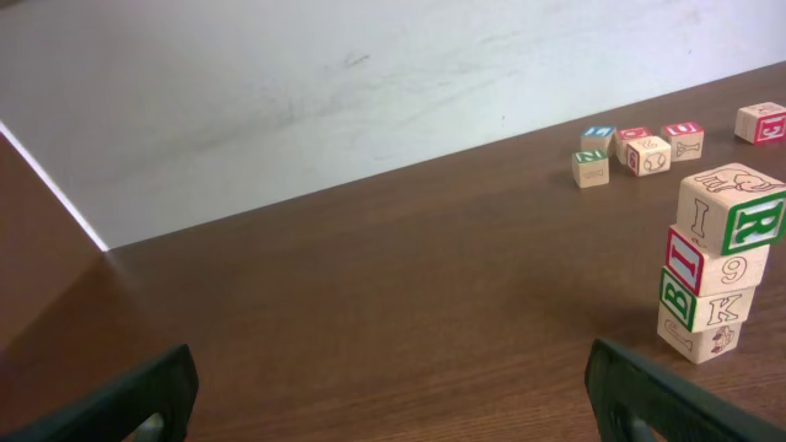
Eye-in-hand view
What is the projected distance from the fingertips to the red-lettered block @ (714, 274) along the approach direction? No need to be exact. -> ~10 cm.
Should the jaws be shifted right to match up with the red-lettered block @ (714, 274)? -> Yes.
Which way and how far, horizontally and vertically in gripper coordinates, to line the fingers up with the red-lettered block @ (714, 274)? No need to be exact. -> 16 cm right, 4 cm down.
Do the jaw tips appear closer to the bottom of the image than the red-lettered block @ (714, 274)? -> Yes.
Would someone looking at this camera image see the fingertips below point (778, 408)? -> No.
